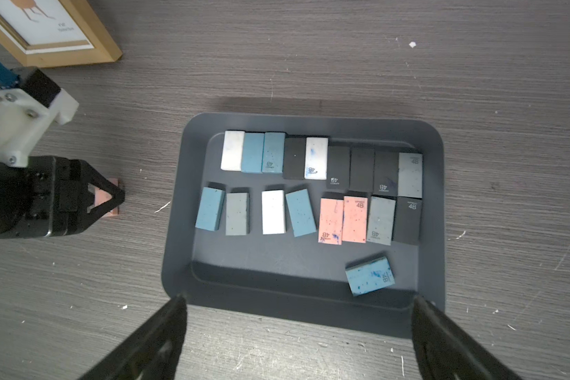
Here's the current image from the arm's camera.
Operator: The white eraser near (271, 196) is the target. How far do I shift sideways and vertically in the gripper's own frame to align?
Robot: left: 3.8cm, down: 4.9cm
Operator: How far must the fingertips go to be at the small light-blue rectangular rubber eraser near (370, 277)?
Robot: about 16.4cm
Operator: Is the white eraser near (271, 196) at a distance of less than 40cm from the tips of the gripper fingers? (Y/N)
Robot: Y
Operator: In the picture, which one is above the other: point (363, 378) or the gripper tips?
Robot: the gripper tips
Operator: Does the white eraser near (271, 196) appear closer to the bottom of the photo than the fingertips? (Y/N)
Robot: N
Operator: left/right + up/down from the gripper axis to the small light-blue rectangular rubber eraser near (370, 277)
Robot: right: 6.7cm, down: 10.6cm
